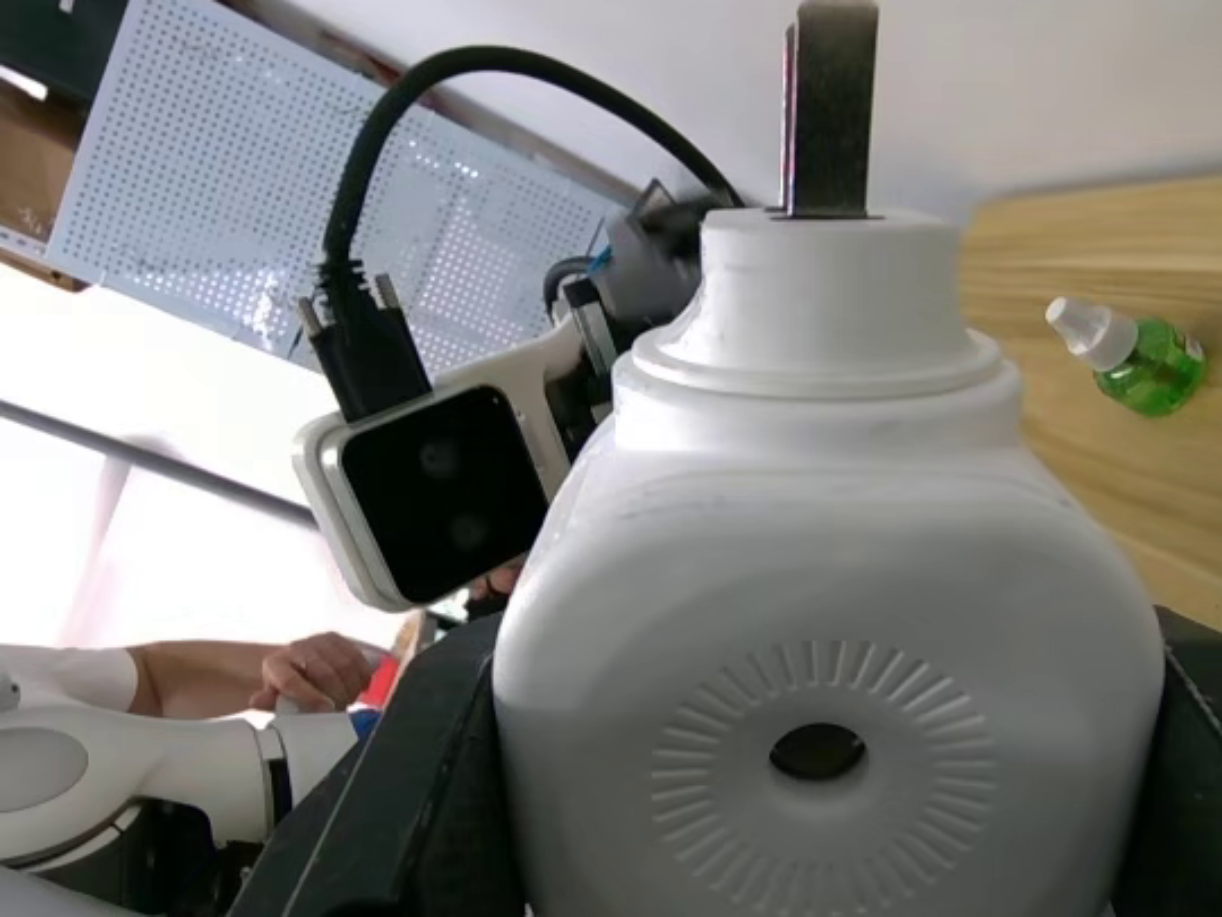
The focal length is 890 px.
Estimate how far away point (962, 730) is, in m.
0.073
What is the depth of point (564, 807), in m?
0.075
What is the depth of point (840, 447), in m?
0.070
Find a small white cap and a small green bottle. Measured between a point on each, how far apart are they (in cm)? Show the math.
Small white cap: at (1098, 333), depth ≈ 41.8 cm
Small green bottle: at (1148, 363), depth ≈ 42.2 cm
Gap in the image plane ≈ 2.9 cm
Depth gap = 42.2 - 41.8 = 0.4 cm
Straight-line distance = √(gap in the image plane² + depth gap²) = √(2.9² + 0.4²) = 2.9 cm
